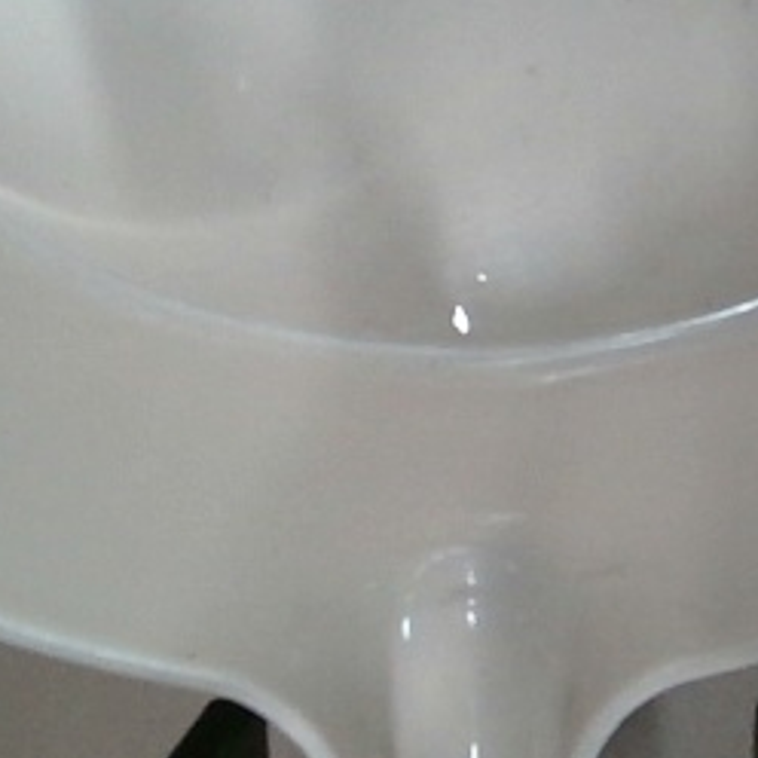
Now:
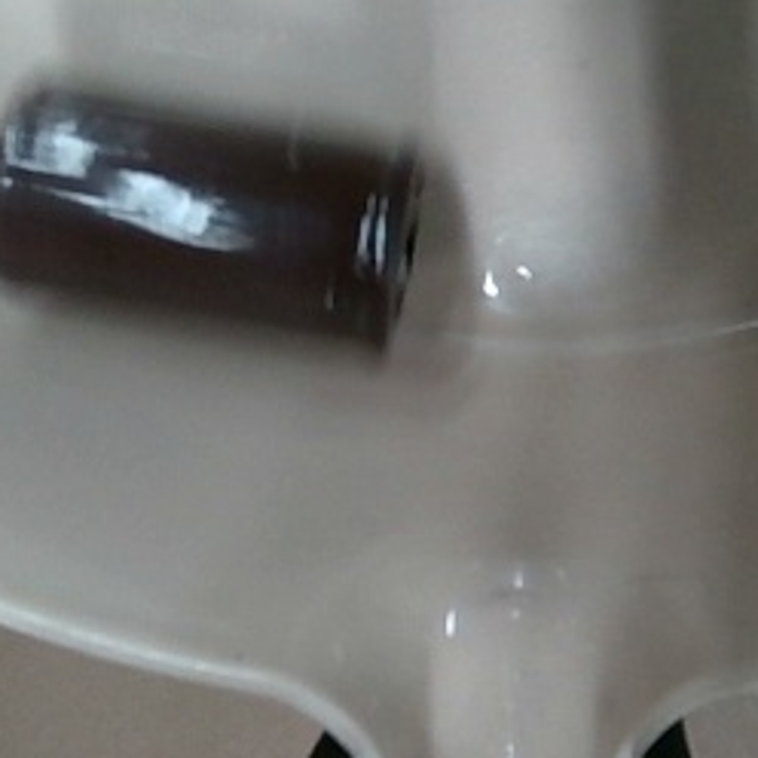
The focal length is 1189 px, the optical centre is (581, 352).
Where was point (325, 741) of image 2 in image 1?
on the gripper
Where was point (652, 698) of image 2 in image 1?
moved
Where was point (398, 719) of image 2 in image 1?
moved
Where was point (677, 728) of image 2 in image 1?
on the gripper
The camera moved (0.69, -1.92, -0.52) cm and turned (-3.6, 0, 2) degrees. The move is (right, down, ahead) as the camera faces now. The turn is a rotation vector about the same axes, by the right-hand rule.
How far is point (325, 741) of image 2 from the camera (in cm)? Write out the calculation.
Match in image 1: it moves with the camera, so can't triangulate
Estimated depth ~ 14.1 cm
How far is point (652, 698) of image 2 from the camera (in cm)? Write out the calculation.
Match in image 1: it moved, so can't triangulate
Estimated depth ~ 13.8 cm
